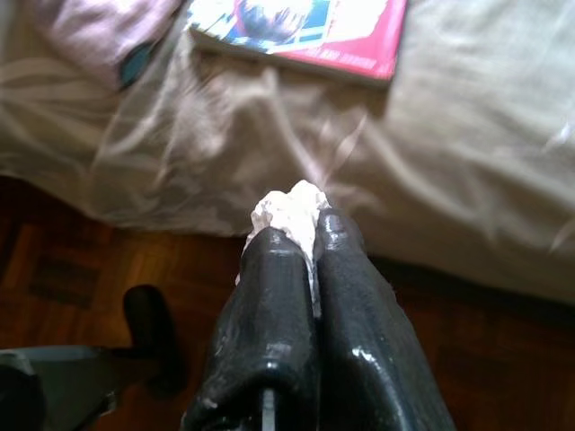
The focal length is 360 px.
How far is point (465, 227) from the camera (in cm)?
30.4
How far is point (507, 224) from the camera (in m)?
0.30
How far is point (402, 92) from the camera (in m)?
0.30
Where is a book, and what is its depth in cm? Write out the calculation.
Pixel: (334, 38)
Edges: (196, 43), (398, 43)
Span in pixels = 398 - 196 = 202 px
Physical span ≈ 16.7 cm
Distance from the camera = focal length × physical span / span in pixels = 360 × 16.7 / 202 = 29.8 cm
